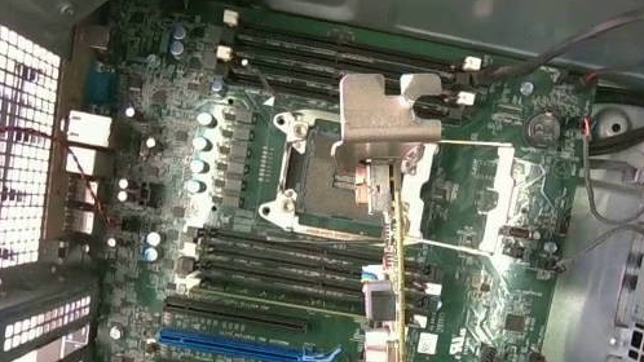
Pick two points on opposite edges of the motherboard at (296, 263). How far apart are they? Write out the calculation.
Physical span ≈ 29.2 cm
Edges: (92, 233), (550, 302)
Apparent span = √((550 - 92)² + (302 - 233)²) = 463 px
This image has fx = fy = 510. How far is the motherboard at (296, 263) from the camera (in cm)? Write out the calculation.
Depth = focal length · physical span / apparent span = 510 · 29.2 / 463 = 32.2 cm
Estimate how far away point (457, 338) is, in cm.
32.9
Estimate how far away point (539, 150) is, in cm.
31.9
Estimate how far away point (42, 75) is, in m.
0.257
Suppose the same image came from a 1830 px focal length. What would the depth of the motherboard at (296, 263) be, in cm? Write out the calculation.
Depth = focal length · physical span / apparent span = 1830 · 29.2 / 463 = 115.4 cm
